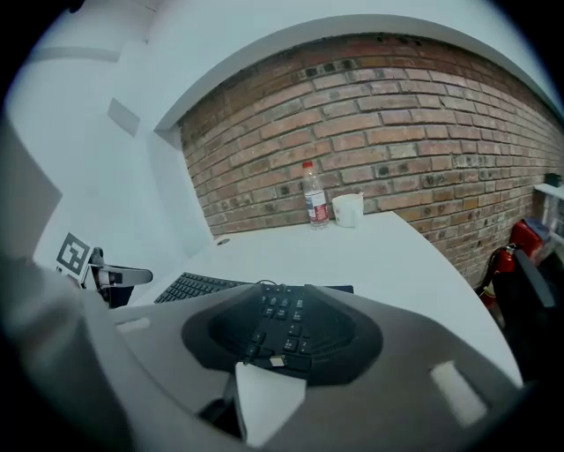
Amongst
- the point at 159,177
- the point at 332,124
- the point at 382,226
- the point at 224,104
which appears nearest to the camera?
the point at 382,226

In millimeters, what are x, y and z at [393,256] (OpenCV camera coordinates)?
(226, 69, 220)

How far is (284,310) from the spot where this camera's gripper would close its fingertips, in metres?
0.09

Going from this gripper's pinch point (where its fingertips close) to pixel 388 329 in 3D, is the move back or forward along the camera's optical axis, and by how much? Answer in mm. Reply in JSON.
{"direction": "back", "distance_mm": 65}

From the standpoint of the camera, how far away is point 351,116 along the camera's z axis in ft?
1.12

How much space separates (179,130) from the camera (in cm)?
54.9

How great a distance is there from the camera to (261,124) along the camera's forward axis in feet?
1.44

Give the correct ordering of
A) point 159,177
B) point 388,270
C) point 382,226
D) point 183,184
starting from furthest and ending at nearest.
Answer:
point 183,184 > point 159,177 > point 382,226 > point 388,270

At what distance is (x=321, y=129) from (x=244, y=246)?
49.5 centimetres

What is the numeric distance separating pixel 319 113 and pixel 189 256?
0.85 metres

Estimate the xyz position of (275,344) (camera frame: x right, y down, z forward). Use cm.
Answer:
(-0.8, 15.0, 13.0)

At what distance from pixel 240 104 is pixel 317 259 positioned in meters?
0.63

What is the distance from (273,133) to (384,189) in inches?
17.50

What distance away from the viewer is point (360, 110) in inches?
12.75

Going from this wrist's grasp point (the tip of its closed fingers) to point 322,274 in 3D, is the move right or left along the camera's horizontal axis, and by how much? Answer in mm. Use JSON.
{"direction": "right", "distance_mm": 87}

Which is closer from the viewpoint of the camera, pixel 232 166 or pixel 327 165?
pixel 327 165

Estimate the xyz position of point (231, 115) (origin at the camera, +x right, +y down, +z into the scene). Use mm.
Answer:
(-212, -450, 453)

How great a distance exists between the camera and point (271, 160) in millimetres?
479

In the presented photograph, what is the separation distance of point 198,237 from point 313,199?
633 mm

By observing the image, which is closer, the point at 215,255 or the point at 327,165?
the point at 327,165

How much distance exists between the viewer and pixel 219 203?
2.068 ft

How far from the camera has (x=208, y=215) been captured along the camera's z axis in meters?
0.69

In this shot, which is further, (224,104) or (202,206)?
(202,206)

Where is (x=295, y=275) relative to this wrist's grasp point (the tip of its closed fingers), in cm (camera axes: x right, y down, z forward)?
(3.6, 5.8, 16.0)

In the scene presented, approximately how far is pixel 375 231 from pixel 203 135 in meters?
0.80

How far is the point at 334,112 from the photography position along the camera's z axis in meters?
0.35

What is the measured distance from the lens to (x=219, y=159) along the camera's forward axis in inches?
21.42
